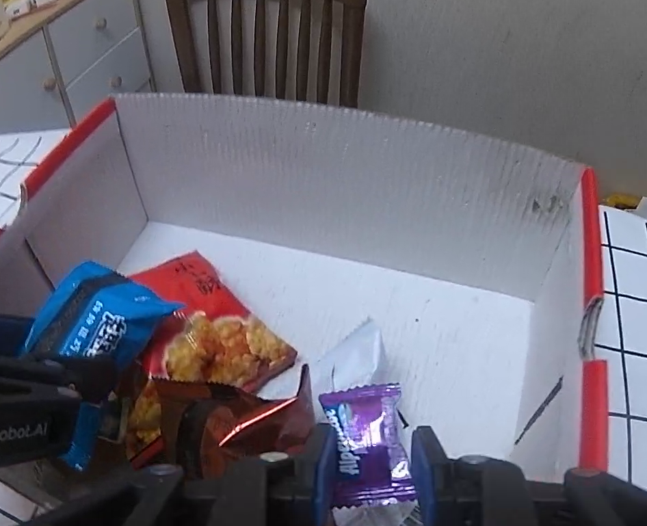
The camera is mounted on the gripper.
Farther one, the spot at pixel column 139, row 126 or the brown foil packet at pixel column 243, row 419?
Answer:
The spot at pixel column 139, row 126 is the farther one.
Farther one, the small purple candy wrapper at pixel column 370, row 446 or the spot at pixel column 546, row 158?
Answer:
The spot at pixel column 546, row 158 is the farther one.
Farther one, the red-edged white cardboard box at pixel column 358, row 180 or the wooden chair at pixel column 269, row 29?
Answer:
The wooden chair is the farther one.
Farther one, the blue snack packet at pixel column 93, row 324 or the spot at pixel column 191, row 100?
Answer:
The spot at pixel column 191, row 100 is the farther one.
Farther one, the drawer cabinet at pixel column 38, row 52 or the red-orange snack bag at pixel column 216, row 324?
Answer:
The drawer cabinet is the farther one.
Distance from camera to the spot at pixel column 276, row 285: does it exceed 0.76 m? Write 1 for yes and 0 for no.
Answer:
0
